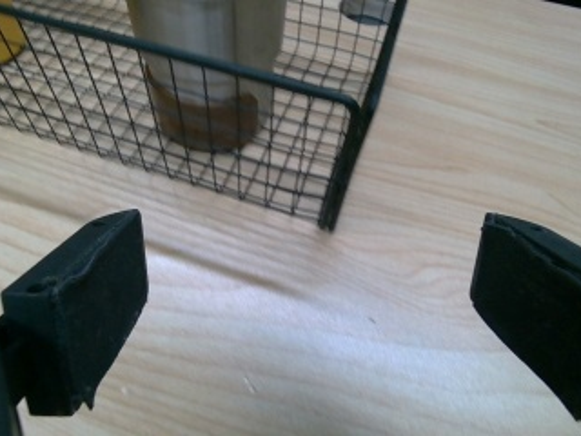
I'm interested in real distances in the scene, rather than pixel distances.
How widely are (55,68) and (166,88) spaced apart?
114 millimetres

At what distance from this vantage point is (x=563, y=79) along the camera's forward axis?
283 mm

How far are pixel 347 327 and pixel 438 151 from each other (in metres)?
0.123

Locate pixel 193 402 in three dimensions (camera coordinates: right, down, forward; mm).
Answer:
(-36, 69, 145)

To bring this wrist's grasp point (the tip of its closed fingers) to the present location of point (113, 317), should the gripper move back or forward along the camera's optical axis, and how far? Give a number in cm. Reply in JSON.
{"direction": "back", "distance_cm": 3.7}

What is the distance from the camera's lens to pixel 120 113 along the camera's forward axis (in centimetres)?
22.7

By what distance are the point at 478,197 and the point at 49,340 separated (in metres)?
0.208

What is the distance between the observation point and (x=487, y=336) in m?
0.169

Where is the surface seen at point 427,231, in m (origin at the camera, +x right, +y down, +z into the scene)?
(0.067, 0.007, 0.197)

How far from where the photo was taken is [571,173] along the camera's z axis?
0.229 m

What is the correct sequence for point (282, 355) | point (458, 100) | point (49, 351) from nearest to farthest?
point (49, 351) < point (282, 355) < point (458, 100)

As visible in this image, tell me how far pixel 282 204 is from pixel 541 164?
15.4 centimetres

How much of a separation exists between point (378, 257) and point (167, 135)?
12.9 centimetres

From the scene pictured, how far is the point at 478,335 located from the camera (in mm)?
169

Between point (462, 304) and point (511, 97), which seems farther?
point (511, 97)

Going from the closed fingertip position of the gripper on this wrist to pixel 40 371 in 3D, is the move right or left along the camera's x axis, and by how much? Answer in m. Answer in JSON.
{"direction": "left", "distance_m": 0.044}

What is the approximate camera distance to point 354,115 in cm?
12.9

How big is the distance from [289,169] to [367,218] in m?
0.048

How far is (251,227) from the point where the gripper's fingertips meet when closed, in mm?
81

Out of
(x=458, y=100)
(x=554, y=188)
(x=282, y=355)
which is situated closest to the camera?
(x=282, y=355)

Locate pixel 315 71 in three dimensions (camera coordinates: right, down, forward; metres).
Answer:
(0.016, -0.098, 0.264)

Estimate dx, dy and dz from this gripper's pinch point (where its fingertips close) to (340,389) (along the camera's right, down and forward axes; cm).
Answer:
(1.5, 5.9, 3.9)

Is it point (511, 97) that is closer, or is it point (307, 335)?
point (307, 335)

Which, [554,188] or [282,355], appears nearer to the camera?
[282,355]

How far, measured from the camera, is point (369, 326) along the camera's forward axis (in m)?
0.167

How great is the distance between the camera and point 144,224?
18.7 centimetres

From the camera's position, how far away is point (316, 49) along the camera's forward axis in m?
0.280
